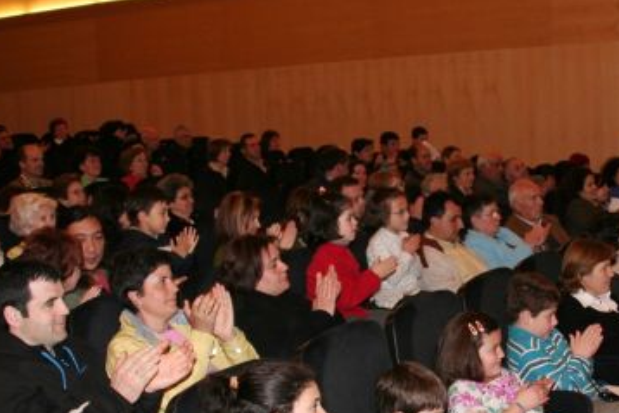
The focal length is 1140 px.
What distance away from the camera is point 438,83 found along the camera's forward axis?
12.9 meters

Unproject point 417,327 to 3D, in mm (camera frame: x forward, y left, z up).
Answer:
(3947, -376, -422)

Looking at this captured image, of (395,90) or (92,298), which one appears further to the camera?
(395,90)

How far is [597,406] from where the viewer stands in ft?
13.6

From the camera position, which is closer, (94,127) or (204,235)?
(204,235)

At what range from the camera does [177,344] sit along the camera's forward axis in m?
3.56

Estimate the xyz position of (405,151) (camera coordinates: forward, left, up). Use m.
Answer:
(10.47, -0.88, 0.51)

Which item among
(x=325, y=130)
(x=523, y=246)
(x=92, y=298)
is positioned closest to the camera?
(x=92, y=298)

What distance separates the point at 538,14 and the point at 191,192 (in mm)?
6466

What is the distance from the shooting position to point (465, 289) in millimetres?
4524

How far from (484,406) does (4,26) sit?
1400 cm

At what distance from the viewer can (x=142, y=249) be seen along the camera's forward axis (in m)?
3.54

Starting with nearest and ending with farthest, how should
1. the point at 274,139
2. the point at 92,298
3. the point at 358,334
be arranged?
the point at 358,334 → the point at 92,298 → the point at 274,139

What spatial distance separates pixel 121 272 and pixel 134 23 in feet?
39.3

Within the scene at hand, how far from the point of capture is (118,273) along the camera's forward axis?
3500 mm

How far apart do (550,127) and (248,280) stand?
8.59 metres

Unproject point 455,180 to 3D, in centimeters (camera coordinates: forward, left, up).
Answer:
(834, -107, 19)

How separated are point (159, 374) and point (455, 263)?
9.11ft

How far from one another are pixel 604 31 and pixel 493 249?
6616 mm

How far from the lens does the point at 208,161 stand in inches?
400

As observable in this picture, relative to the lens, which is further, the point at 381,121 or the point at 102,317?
the point at 381,121

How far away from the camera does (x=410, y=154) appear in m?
10.3

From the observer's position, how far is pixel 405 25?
1308 centimetres
